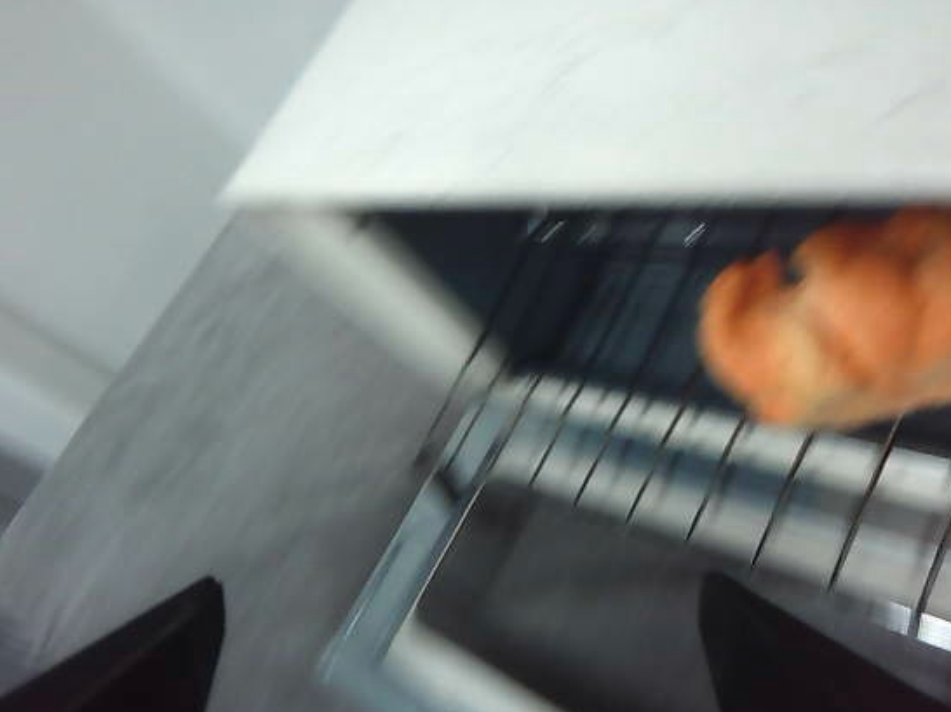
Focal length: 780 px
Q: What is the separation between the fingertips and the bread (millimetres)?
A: 153 millimetres
